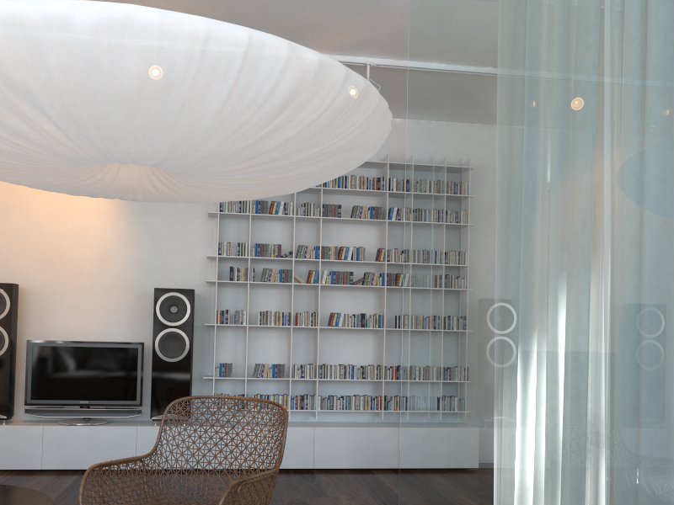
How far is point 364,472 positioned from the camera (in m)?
5.42

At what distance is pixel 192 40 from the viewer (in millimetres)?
1506

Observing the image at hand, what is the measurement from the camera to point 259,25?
14.4ft

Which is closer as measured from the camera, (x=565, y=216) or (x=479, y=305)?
(x=565, y=216)

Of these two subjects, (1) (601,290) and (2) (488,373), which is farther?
(2) (488,373)

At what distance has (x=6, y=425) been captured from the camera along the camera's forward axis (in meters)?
5.14

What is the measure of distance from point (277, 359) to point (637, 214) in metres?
4.41

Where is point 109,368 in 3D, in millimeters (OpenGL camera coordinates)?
(-1670, -852, -5427)

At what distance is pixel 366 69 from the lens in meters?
5.06

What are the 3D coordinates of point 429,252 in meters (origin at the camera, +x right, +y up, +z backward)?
(0.41, 0.00, -3.30)

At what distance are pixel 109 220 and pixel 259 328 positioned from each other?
141cm

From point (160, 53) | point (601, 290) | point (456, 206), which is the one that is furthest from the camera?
point (456, 206)

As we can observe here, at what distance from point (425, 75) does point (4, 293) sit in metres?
3.43

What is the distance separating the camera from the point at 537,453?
2.07m

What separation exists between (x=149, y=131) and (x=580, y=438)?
1273 millimetres

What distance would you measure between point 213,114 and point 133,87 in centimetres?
19

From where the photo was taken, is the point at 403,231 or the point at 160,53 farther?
the point at 403,231

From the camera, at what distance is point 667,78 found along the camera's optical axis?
1568 millimetres

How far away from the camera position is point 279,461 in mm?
3161

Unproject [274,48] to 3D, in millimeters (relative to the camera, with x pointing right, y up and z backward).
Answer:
(-130, 423, -1587)

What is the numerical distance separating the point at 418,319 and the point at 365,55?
2.09m

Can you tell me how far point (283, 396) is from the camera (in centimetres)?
559

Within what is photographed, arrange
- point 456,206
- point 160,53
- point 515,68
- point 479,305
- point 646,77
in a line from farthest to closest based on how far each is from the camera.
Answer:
point 456,206, point 479,305, point 515,68, point 646,77, point 160,53
